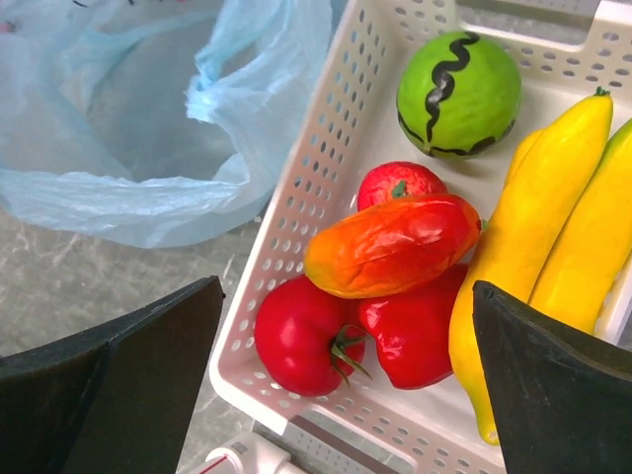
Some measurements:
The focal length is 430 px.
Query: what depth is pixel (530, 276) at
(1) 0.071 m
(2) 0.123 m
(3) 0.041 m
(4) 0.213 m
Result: 4
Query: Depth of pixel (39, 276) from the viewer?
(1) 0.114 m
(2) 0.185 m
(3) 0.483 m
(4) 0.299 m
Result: 3
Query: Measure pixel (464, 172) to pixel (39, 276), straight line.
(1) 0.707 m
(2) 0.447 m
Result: 2
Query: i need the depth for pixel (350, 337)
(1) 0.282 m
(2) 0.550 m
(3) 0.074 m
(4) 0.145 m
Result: 1
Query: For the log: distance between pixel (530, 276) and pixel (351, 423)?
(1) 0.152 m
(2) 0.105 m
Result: 1
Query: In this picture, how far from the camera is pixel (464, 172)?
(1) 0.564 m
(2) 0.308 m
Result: 2
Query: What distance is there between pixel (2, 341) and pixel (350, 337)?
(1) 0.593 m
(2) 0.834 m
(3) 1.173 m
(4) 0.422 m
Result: 4
